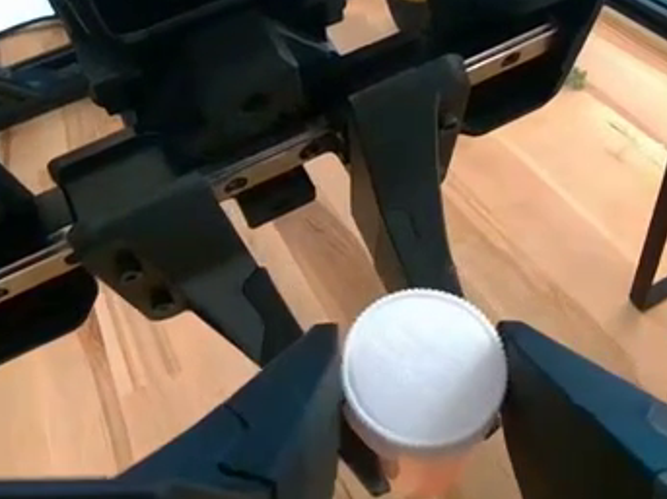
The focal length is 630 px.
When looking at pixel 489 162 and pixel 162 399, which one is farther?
pixel 489 162

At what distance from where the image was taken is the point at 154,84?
0.149 m

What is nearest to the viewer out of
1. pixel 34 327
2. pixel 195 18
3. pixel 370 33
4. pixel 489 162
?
pixel 195 18

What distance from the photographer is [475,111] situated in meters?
0.187

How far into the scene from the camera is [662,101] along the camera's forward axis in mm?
466

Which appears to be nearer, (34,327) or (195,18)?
(195,18)

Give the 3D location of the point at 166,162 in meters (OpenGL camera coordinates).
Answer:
(-0.038, 0.020, -0.144)

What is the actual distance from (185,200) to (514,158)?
360mm

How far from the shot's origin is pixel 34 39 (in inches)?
27.26

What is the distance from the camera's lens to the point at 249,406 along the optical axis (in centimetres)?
7.5

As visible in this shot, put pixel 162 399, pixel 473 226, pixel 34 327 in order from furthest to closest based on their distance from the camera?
pixel 473 226, pixel 162 399, pixel 34 327

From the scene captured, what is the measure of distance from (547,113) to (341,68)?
36.4cm

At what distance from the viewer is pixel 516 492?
1.014 ft

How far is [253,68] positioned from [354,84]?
2.7cm

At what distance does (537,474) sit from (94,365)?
0.365 metres

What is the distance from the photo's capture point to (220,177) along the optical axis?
156 millimetres

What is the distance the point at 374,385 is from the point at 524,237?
0.335 metres

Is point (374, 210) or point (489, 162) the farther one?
point (489, 162)

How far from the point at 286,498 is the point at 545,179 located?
16.19 inches

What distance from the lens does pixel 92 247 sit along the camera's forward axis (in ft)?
0.456

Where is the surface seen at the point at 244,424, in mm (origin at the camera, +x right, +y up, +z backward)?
(-10, -19, -70)

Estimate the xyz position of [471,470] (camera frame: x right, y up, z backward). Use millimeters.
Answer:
(71, -113, -319)

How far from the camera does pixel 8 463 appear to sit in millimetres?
369
